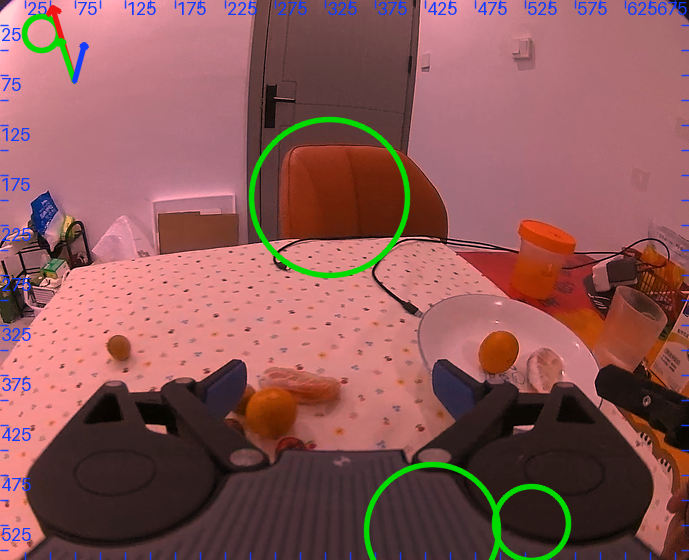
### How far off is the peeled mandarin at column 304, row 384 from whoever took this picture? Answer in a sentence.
Judging by eye, the peeled mandarin at column 304, row 384 is 9.8 in from the camera.

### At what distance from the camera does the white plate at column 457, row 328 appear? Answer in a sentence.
The white plate at column 457, row 328 lies at roughly 13.1 in from the camera.

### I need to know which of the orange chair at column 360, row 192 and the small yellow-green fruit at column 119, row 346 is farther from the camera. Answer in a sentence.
Between the orange chair at column 360, row 192 and the small yellow-green fruit at column 119, row 346, the one lying at greater depth is the orange chair.

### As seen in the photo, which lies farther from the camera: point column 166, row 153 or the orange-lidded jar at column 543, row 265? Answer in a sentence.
Between point column 166, row 153 and the orange-lidded jar at column 543, row 265, the more distant from the lens is point column 166, row 153.

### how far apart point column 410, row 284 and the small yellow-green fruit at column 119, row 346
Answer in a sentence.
Point column 410, row 284 and the small yellow-green fruit at column 119, row 346 sit about 14.8 in from each other.

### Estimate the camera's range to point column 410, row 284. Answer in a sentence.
From the lens, point column 410, row 284 is about 17.6 in away.

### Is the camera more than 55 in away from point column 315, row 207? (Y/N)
N.

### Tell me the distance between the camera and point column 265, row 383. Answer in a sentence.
Seen from the camera, point column 265, row 383 lies at a depth of 9.9 in.

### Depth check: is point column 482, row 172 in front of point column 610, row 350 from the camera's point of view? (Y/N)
N.

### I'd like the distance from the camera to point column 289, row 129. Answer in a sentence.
From the viewpoint of this photo, point column 289, row 129 is 58.4 in away.

